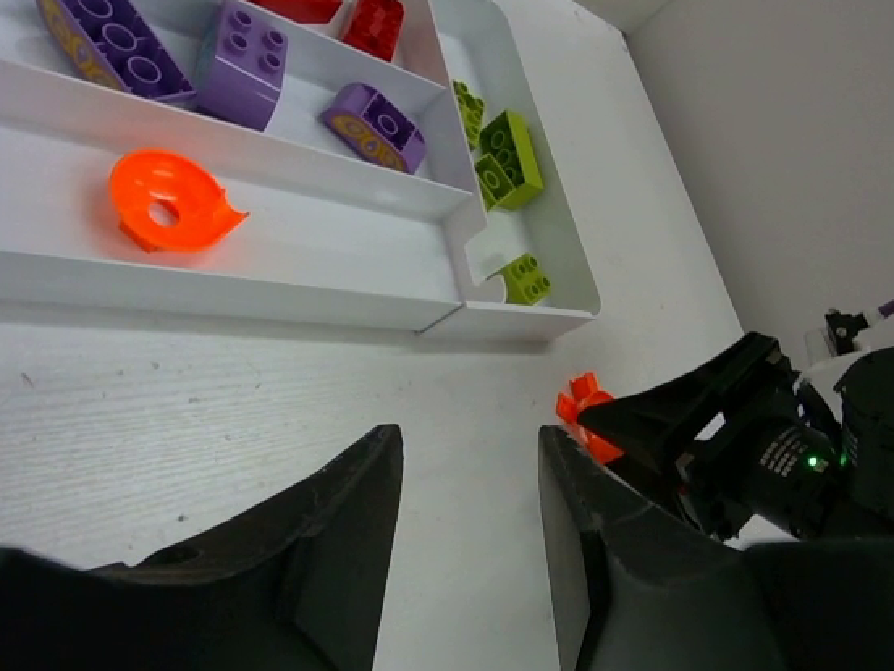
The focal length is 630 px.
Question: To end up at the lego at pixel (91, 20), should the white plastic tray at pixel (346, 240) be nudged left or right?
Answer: left

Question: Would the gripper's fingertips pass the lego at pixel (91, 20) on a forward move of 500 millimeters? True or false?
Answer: true

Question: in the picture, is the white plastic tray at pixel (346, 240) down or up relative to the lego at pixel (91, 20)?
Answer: down

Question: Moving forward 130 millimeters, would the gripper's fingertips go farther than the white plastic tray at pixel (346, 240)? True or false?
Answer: false

